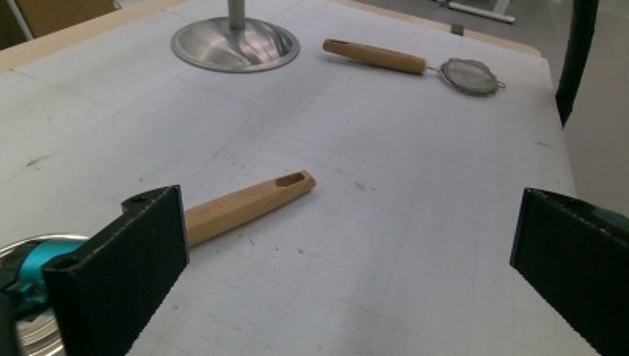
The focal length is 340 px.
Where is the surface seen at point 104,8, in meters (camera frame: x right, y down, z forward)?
(-0.968, -0.780, 1.568)

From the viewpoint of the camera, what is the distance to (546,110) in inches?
14.90

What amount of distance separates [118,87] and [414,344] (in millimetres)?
324

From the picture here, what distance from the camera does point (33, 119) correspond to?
27.1 centimetres

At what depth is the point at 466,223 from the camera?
24.3 cm

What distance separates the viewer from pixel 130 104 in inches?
11.82

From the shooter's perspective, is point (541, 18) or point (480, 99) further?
point (541, 18)

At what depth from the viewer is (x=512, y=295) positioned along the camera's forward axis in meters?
0.204

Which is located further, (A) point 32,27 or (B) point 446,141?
(A) point 32,27

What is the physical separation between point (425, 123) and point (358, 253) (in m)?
0.174

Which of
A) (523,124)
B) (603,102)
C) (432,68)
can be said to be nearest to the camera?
(523,124)

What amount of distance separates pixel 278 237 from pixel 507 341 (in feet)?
0.467

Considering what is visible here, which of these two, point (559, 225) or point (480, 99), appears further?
point (480, 99)

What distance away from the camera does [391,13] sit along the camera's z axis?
571 mm

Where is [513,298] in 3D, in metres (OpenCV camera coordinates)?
(0.120, 0.073, 0.203)

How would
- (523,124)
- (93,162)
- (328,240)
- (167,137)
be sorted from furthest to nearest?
(523,124) → (167,137) → (93,162) → (328,240)

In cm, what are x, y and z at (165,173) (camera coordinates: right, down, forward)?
(-10.7, -0.3, 24.5)

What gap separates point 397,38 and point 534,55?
20.9 centimetres

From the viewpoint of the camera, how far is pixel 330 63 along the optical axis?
15.72 inches

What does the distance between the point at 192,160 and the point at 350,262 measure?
0.140 m

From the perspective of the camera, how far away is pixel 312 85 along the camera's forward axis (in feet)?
1.173

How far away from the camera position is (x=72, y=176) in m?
0.233
